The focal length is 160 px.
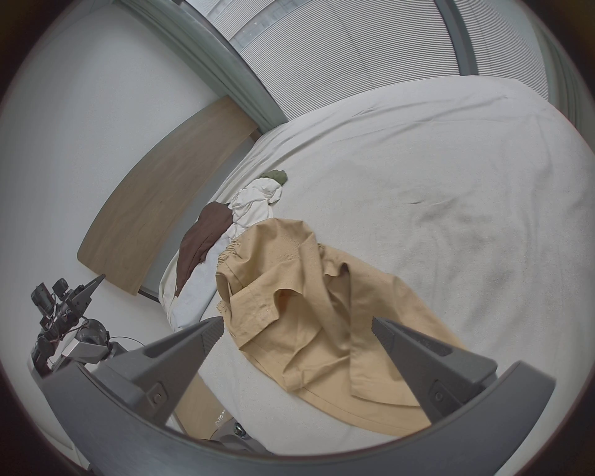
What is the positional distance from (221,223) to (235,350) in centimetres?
38.6

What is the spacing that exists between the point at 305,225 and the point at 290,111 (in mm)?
1282

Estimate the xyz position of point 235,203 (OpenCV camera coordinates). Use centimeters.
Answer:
(-19.6, -11.0, 48.8)

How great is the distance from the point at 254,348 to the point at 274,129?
138.7cm

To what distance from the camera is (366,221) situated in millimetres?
265

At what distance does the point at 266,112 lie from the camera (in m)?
1.040

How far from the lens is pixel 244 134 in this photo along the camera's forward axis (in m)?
1.107

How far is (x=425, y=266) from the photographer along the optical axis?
17.5 centimetres

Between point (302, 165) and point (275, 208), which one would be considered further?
point (302, 165)

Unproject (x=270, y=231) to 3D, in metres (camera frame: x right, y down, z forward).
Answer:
(-0.057, -0.015, 0.334)

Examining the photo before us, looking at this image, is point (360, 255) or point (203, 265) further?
point (203, 265)

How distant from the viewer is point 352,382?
0.480 feet

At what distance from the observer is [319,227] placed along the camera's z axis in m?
0.319

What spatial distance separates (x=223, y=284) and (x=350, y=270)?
215 mm

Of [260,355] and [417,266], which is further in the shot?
[260,355]

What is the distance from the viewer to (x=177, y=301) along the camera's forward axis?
410 millimetres

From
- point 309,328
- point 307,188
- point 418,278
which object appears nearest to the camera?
point 418,278

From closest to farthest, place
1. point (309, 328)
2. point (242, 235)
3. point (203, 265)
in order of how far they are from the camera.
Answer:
1. point (309, 328)
2. point (242, 235)
3. point (203, 265)

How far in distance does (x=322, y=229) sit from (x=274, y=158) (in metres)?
0.554

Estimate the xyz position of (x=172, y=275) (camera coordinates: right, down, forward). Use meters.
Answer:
(-0.580, 0.173, 0.625)

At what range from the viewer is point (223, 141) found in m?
0.983

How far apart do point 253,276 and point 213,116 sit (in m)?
1.261

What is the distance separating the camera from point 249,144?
124.9 cm
